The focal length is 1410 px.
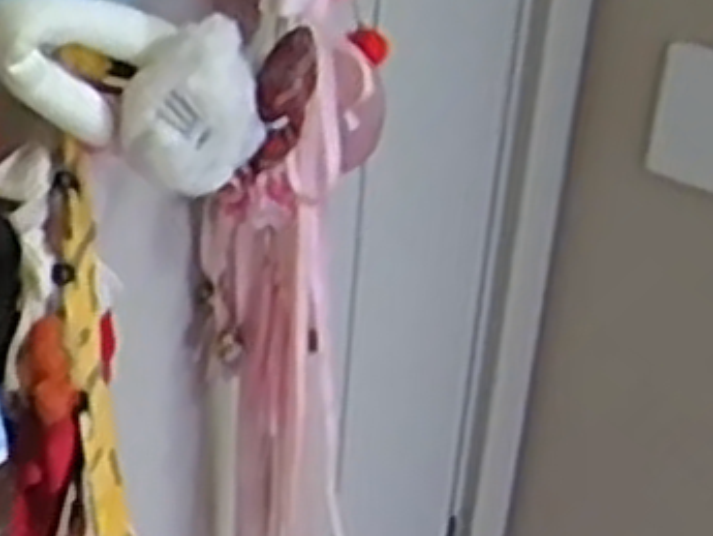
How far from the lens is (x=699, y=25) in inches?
34.14

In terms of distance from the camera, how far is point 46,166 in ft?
1.612

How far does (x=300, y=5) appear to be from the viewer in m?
0.560

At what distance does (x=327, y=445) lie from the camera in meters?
0.701

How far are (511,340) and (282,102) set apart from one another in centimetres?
55.3

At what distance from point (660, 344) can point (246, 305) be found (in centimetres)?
45.8

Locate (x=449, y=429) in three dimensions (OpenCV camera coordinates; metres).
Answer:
(0.069, 0.119, 1.037)

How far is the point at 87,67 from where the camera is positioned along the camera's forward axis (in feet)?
1.598

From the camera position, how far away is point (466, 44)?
0.856 m

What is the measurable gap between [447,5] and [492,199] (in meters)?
0.144

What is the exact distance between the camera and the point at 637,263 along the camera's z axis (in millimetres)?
983

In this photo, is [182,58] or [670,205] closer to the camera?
[182,58]

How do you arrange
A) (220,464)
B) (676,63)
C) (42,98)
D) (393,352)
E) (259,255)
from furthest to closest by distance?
(393,352)
(676,63)
(220,464)
(259,255)
(42,98)

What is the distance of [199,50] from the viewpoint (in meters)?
0.479

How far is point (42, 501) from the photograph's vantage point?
550 millimetres

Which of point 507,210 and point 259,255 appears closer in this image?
point 259,255

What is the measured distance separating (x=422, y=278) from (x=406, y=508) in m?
0.197

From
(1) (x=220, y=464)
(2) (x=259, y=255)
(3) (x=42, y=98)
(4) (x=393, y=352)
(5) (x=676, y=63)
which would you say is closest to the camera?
(3) (x=42, y=98)

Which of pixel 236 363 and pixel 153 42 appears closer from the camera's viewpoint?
pixel 153 42

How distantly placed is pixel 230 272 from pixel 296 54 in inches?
6.40

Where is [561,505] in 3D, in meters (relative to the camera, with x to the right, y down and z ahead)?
(0.168, 0.195, 1.147)

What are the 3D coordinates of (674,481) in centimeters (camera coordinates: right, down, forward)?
(25.1, 16.7, 109.5)

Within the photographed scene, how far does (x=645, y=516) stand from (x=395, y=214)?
14.15 inches
